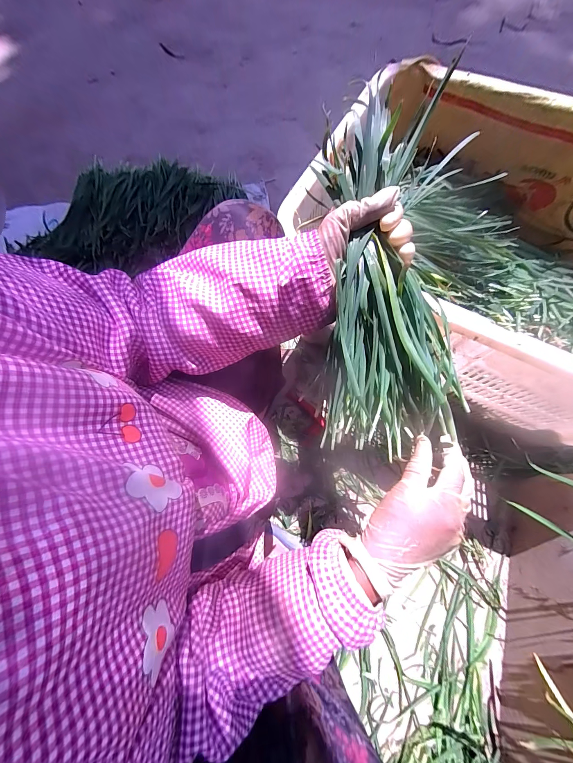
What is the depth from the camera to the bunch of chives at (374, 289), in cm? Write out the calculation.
Opposite edges: (385, 106), (390, 460)
Real size parallel to the image plane ≈ 34.5 cm
Size in the image = sqrt((390 - 385)^2 + (460 - 106)^2) = 354 px
Focal length ≈ 290 px
Distance from the camera = focal length * real size / size in the image = 290 * 34.5 / 354 = 28.3 cm
